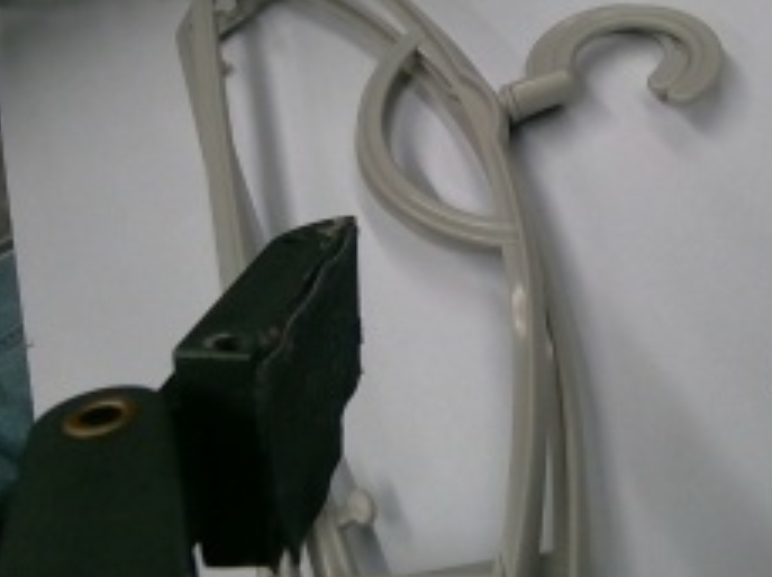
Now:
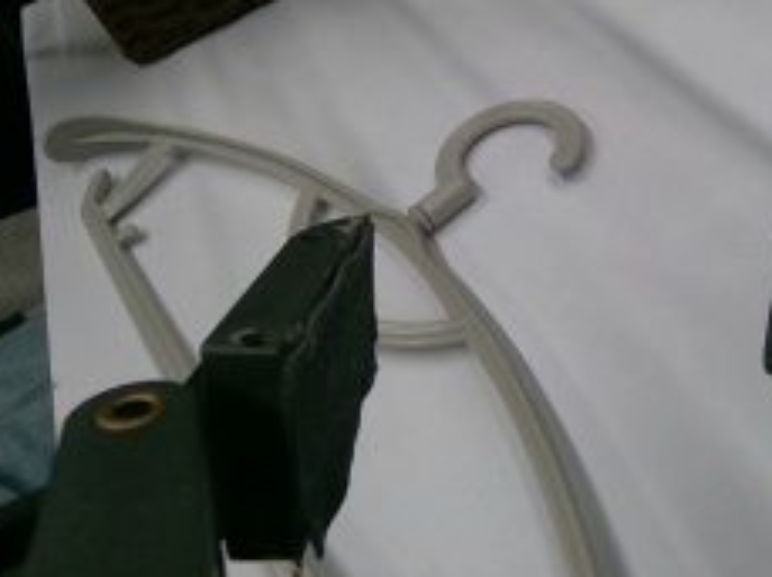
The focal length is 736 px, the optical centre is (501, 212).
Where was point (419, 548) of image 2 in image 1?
[448, 537]
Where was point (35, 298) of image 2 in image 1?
[0, 228]
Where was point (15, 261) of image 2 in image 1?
out of view
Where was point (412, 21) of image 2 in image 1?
out of view
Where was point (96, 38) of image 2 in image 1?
out of view
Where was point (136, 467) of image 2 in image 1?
on the gripper
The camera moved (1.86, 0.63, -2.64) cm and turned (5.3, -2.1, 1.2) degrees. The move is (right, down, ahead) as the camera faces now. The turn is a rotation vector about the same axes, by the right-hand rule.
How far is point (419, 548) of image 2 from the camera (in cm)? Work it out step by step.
Same point in image 1: (448, 537)
Lens distortion: small
Without the rotation = (448, 537) rotated by (-5.3, 2.1, -1.2) degrees = (481, 622)
Disparity in y = 622 - 548 = 74 px
Pixels from centre = 622 - 212 = 410 px
Depth = (focal length * move down - pixels from centre * move ahead) / disparity = (736 * 0.63 - 410 * (-2.64)) / 74 = (463.68 - (-1082.4)) / 74 = 1546.08 / 74 = 20.9 cm
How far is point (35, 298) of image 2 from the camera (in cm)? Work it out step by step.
Same point in image 1: (0, 228)
Lens distortion: small
Without the rotation = (0, 228) rotated by (-5.3, 2.1, -1.2) degrees = (36, 305)
Disparity in y = 305 - 298 = 7 px, too small to triangulate
Estimated depth: about 128.1 cm
